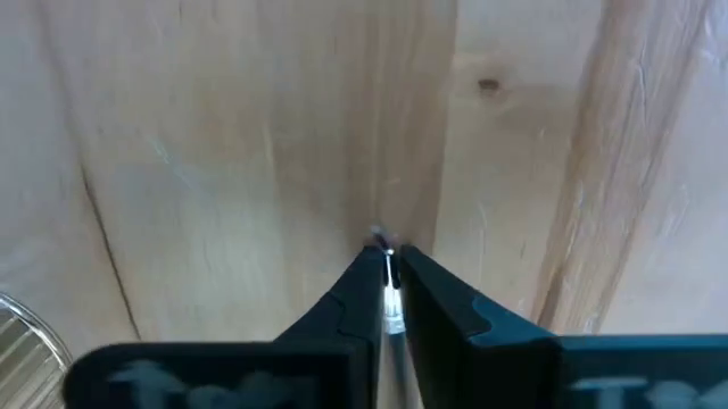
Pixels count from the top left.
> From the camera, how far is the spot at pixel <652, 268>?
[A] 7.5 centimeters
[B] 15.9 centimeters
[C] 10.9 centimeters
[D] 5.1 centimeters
C
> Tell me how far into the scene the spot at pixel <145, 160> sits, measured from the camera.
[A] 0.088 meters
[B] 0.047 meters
A
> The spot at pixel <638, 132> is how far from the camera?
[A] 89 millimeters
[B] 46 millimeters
A
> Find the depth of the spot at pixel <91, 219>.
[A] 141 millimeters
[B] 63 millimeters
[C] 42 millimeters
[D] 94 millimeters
D
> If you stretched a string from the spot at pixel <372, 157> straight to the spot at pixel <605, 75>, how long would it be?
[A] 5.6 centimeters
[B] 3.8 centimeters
A
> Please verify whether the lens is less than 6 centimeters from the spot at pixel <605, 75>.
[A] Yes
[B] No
B
